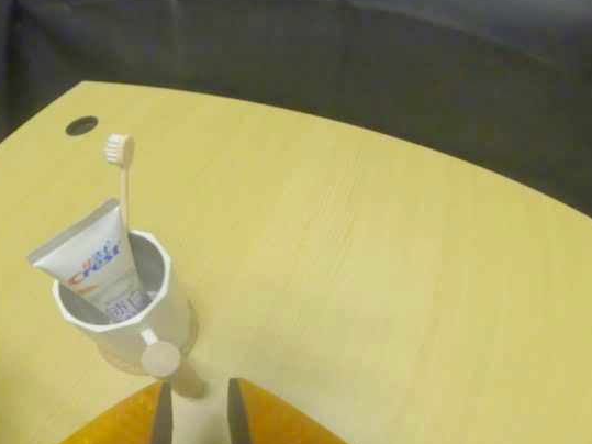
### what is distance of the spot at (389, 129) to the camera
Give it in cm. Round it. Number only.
52

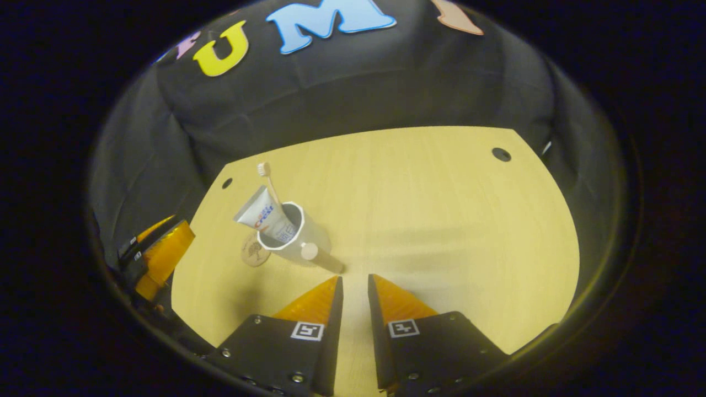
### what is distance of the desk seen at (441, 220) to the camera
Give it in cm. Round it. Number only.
28

